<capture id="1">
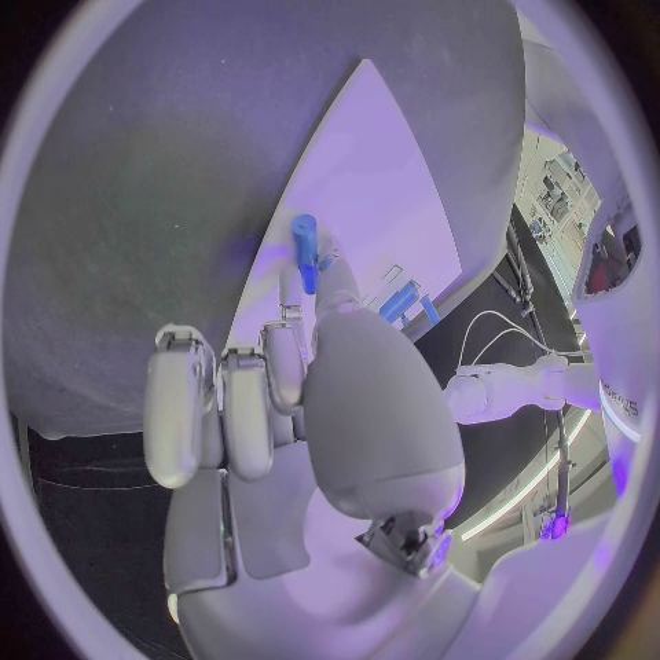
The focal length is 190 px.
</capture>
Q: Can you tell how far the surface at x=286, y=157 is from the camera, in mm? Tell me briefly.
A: It's 74 millimetres away.
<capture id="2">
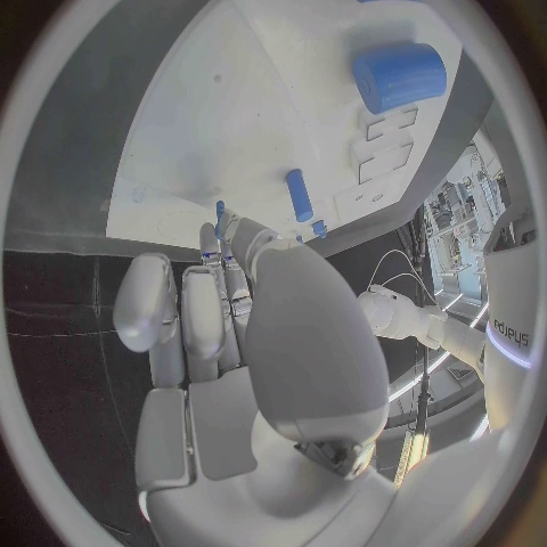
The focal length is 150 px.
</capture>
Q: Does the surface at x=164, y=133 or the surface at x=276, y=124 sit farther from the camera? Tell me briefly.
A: The surface at x=276, y=124 is more distant.
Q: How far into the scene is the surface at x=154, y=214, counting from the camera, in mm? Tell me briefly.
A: Approximately 140 millimetres.
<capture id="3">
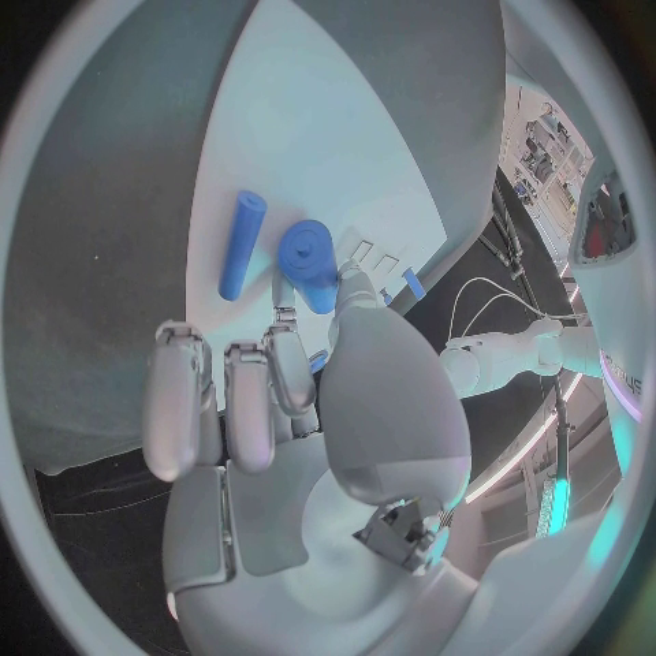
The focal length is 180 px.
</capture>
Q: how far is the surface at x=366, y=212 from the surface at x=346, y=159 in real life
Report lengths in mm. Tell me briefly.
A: That's roughly 48 millimetres.
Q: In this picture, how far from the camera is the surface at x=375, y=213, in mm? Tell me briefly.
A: Roughly 137 millimetres from the viewpoint.
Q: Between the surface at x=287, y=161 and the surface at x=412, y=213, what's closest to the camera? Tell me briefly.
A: the surface at x=287, y=161
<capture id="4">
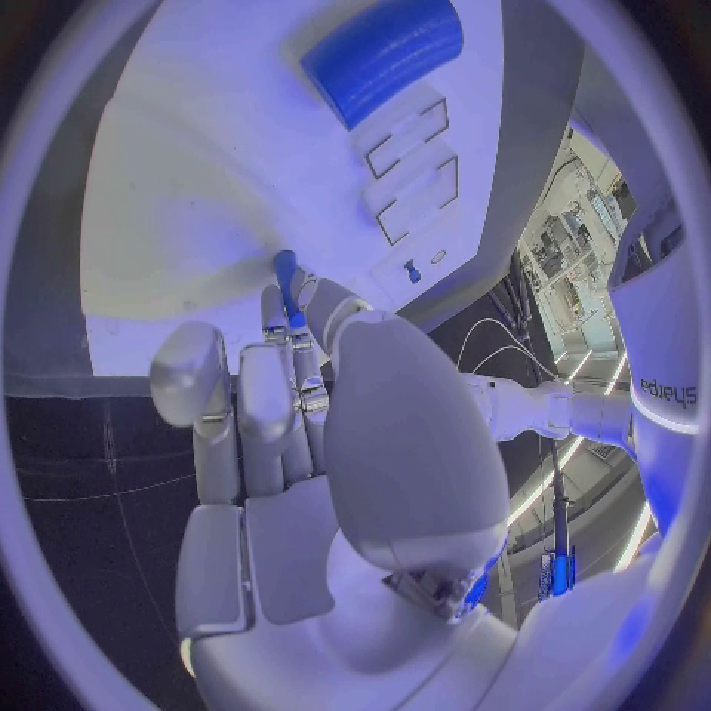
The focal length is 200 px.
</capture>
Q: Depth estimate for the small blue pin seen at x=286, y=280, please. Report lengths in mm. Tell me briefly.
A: Estimated at 124 millimetres.
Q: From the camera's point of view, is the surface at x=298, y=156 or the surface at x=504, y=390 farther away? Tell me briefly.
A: That would be the surface at x=504, y=390.
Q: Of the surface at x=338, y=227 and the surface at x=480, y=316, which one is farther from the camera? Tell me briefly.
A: Looks like the surface at x=480, y=316.
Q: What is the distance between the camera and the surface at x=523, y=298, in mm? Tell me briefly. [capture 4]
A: I'd say 542 millimetres.
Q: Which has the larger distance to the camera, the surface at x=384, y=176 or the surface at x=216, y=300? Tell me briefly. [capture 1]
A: I think the surface at x=216, y=300.
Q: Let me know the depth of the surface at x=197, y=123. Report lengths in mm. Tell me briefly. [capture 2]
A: Roughly 78 millimetres from the viewpoint.
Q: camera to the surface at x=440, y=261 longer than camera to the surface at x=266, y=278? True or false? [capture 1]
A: True
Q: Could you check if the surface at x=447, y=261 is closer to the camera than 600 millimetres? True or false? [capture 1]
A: True
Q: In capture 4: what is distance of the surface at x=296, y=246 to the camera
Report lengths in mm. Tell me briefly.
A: Around 141 millimetres.
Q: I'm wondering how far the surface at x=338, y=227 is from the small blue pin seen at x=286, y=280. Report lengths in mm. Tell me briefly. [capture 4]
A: Close to 55 millimetres.
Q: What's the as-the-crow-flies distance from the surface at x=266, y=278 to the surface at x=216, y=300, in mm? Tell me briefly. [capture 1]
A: Roughly 40 millimetres.
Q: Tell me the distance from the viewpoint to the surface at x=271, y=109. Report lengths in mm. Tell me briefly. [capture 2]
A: About 84 millimetres.
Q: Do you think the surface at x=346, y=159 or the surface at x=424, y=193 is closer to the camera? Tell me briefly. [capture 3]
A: It looks like the surface at x=346, y=159 is nearer.
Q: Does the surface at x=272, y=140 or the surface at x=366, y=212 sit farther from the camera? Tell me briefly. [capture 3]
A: The surface at x=366, y=212 is deeper.
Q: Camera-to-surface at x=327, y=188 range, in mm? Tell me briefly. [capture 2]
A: Approximately 188 millimetres.
